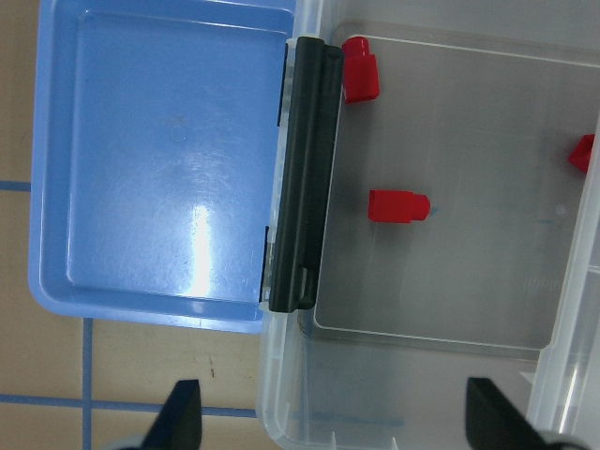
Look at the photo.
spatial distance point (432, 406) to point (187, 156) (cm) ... 38.5
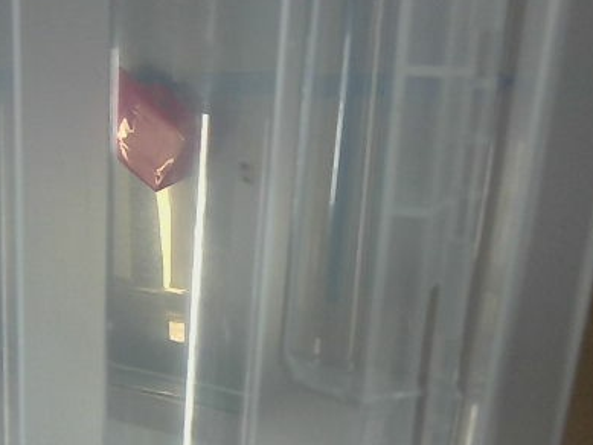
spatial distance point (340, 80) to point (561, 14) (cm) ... 4.9
